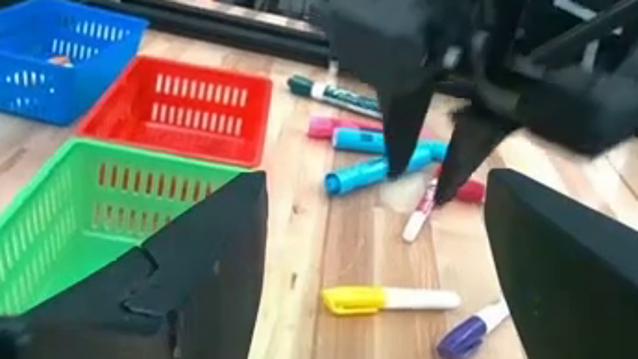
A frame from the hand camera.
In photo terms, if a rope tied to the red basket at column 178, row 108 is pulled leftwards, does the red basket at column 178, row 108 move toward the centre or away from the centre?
away from the centre
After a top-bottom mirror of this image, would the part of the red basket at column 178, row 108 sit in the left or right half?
left
